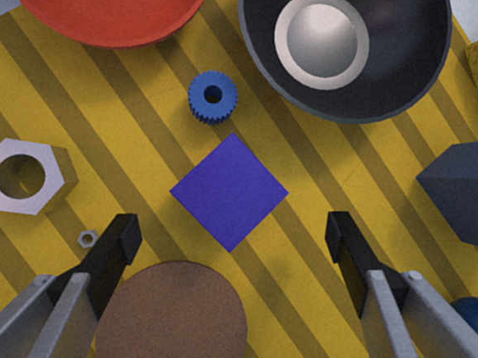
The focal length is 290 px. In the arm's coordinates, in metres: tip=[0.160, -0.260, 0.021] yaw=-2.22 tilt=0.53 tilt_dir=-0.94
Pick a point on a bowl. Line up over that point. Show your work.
Bowl: at (346, 34)
Going straight down, the gripper lands at: (227, 217)
Error right in the picture ≈ 0.087 m
Error up in the picture ≈ 0.127 m
Picture right, in the arm's axes = (cos(yaw), sin(yaw)) = (cos(-2.22), sin(-2.22)) = (-0.605, -0.797)
Picture up, in the arm's axes = (-sin(yaw), cos(yaw)) = (0.797, -0.605)
Move = error right · picture right + error up · picture up = 0.087 · (-0.605, -0.797) + 0.127 · (0.797, -0.605) = (0.049, -0.146) m
Target = tip + move = (0.160, -0.260) + (0.049, -0.146) = (0.209, -0.406) m
Length of the move = √(0.049² + (-0.146)²) = 0.154 m
Lined up already (within 0.02 m)? 0.154 ≥ 0.02, so no
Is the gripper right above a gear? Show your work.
Gear: at (216, 89)
Going straight down, the gripper lands at: (227, 217)
Error right in the picture ≈ -0.007 m
Error up in the picture ≈ 0.081 m
Picture right, in the arm's axes = (cos(yaw), sin(yaw)) = (cos(-2.22), sin(-2.22)) = (-0.605, -0.797)
Picture up, in the arm's axes = (-sin(yaw), cos(yaw)) = (0.797, -0.605)
Move = error right · picture right + error up · picture up = -0.007 · (-0.605, -0.797) + 0.081 · (0.797, -0.605) = (0.069, -0.043) m
Target = tip + move = (0.160, -0.260) + (0.069, -0.043) = (0.229, -0.303) m
Length of the move = √(0.069² + (-0.043)²) = 0.081 m
Lined up (within 0.02 m)? 0.081 ≥ 0.02, so no
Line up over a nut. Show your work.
Nut: at (83, 240)
Going straight down, the gripper lands at: (227, 217)
Error right in the picture ≈ -0.088 m
Error up in the picture ≈ -0.010 m
Picture right, in the arm's axes = (cos(yaw), sin(yaw)) = (cos(-2.22), sin(-2.22)) = (-0.605, -0.797)
Picture up, in the arm's axes = (-sin(yaw), cos(yaw)) = (0.797, -0.605)
Move = error right · picture right + error up · picture up = -0.088 · (-0.605, -0.797) + (-0.010) · (0.797, -0.605) = (0.045, 0.076) m
Target = tip + move = (0.160, -0.260) + (0.045, 0.076) = (0.205, -0.184) m
Length of the move = √(0.045² + 0.076²) = 0.088 m
Lined up already (within 0.02 m)? 0.088 ≥ 0.02, so no
